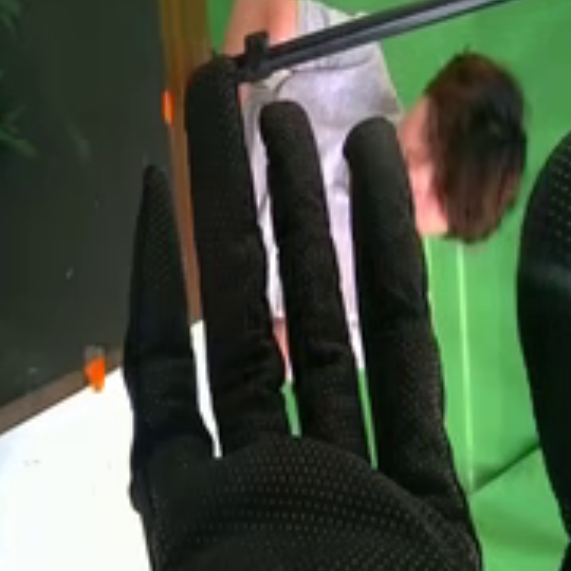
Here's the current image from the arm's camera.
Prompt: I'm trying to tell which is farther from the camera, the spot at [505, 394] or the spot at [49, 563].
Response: spot at [505, 394]

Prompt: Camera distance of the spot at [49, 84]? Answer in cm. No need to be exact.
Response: 21

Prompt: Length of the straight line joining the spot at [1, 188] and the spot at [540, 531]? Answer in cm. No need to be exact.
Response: 153

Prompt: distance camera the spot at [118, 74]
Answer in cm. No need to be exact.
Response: 28

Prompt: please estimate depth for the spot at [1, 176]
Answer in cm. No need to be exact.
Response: 18

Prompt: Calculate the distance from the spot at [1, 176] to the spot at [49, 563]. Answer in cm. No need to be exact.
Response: 11

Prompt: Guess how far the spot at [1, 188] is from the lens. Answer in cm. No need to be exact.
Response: 18

